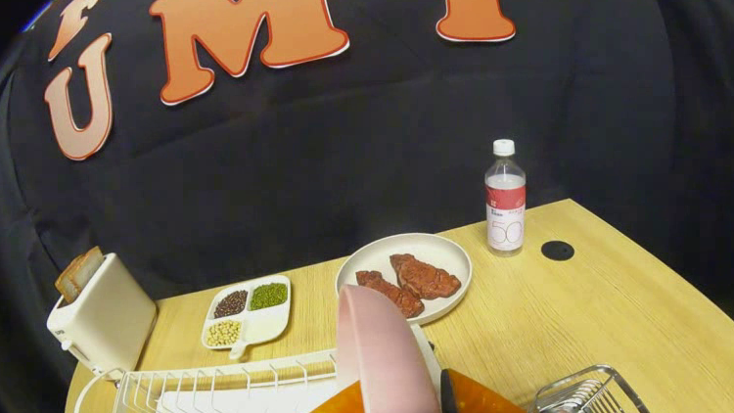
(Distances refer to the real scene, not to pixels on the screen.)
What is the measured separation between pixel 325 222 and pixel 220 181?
228mm

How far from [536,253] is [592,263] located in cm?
9.4

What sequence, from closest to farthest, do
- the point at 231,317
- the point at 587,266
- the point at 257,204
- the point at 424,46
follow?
the point at 587,266
the point at 231,317
the point at 424,46
the point at 257,204

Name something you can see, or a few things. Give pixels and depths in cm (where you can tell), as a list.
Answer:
- pink plate (390,405): 8.5 cm
- white divided tray (248,313): 44.0 cm
- bench (657,346): 21.7 cm
- white toaster (104,317)
- clear bottle (505,200)
- small wire basket (596,410)

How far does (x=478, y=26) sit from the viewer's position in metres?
0.469

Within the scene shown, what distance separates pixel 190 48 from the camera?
1.459ft

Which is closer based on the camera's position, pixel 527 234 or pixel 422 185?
pixel 527 234

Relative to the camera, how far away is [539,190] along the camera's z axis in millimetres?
621

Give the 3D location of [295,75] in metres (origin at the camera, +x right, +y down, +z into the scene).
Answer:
(-0.128, -0.256, 0.497)

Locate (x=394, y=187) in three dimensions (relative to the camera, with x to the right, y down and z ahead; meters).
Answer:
(0.051, -0.042, 0.601)

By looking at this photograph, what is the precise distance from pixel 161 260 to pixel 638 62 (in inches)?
48.26

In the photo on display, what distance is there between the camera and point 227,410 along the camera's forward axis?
280 mm

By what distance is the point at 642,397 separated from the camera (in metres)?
0.170

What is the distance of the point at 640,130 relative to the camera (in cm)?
53.0

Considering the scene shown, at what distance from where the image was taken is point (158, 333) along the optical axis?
1.473 feet

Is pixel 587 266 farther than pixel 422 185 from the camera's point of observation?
No

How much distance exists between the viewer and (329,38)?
470mm

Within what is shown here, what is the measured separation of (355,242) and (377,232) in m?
0.050
